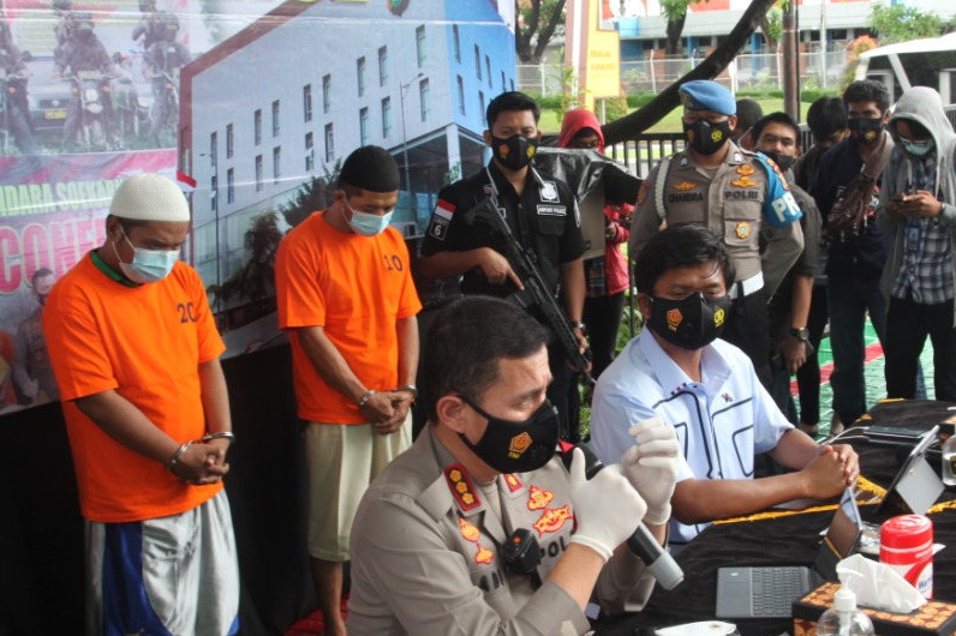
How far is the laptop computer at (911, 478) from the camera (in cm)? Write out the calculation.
Endpoints: (938, 427), (885, 518)
True size ≈ 26.9 cm
Size in pixels = √((938 - 885)² + (518 - 427)²) = 105 px
Focal length ≈ 1240 px
Distance from the camera = focal length × true size / size in pixels = 1240 × 26.9 / 105 = 317.7 cm
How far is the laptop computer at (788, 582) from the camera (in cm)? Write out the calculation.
Endpoints: (716, 616), (863, 525)
True size ≈ 37.0 cm
Size in pixels = √((863 - 716)² + (616 - 525)²) = 173 px
Distance from the camera = focal length × true size / size in pixels = 1240 × 37.0 / 173 = 265.2 cm
